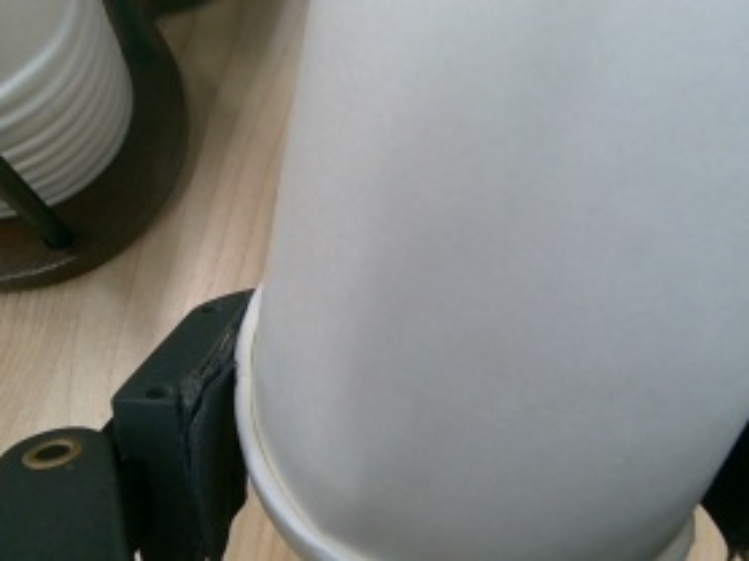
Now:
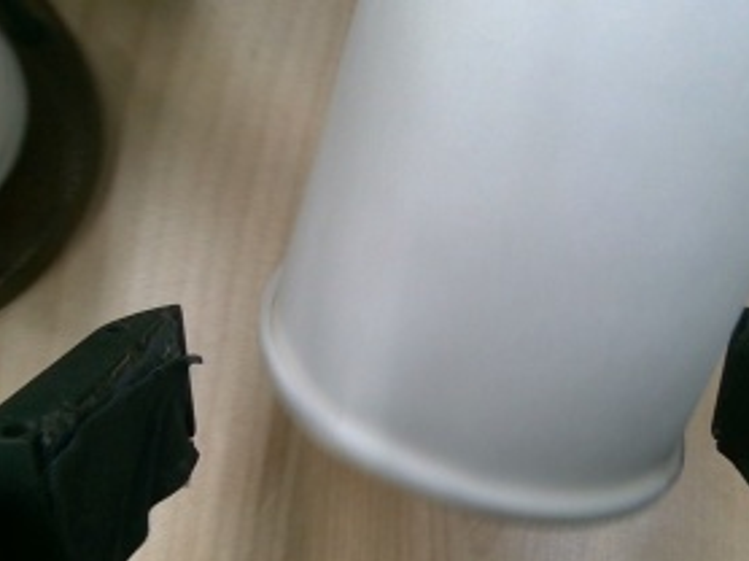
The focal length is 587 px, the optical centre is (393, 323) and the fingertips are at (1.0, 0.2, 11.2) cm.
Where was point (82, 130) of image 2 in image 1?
[174, 131]
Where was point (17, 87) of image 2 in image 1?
[128, 94]
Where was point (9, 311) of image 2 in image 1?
[95, 274]
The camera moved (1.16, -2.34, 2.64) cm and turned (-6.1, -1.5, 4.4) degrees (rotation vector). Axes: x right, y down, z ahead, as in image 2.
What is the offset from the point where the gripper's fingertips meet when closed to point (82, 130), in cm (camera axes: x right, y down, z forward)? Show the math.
Match in image 1: (174, 131)
Lens distortion: small
Corrected for the turn = (174, 131) rotated by (6.1, 1.5, -4.4) degrees = (166, 79)
Parallax in x = 166 − 82 = 84 px
Pixels from centre = 166 − 393 = -227 px
Depth = (focal length × move right − pixels from centre × move ahead) / parallax = (587 × 1.16 − (-227) × 2.64) / 84 = (680.92 − (-599.28)) / 84 = 1280.2 / 84 = 15.2 cm
Right of the camera = (x − centre x) × depth / focal length = (82 − 393) × 15.2 / 587 = -8.1 cm
Down from the camera = (y − centre y) × depth / focal length = (130 − 323) × 15.2 / 587 = -5.0 cm
From the fingertips = (right, down, depth) − fingertips = (-8.1, -5.0, 15.2) − (1.0, 0.2, 11.2) = (-9.1, -5.2, 4.0) cm
If I closed now, would that point be between the fingertips? no
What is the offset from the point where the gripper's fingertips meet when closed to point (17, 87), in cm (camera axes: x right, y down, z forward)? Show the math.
Match in image 1: (128, 94)
Lens distortion: small
Corrected for the turn = (128, 94) rotated by (6.1, 1.5, -4.4) degrees = (115, 44)
Parallax in x = 115 − 17 = 98 px
Pixels from centre = 115 − 393 = -278 px
Depth = (focal length × move right − pixels from centre × move ahead) / parallax = (587 × 1.16 − (-278) × 2.64) / 98 = (680.92 − (-733.92)) / 98 = 1414.84 / 98 = 14.4 cm
Right of the camera = (x − centre x) × depth / focal length = (17 − 393) × 14.4 / 587 = -9.2 cm
Down from the camera = (y − centre y) × depth / focal length = (87 − 323) × 14.4 / 587 = -5.8 cm
From the fingertips = (right, down, depth) − fingertips = (-9.2, -5.8, 14.4) − (1.0, 0.2, 11.2) = (-10.2, -6.0, 3.2) cm
If I closed now, would that point be between the fingertips? no
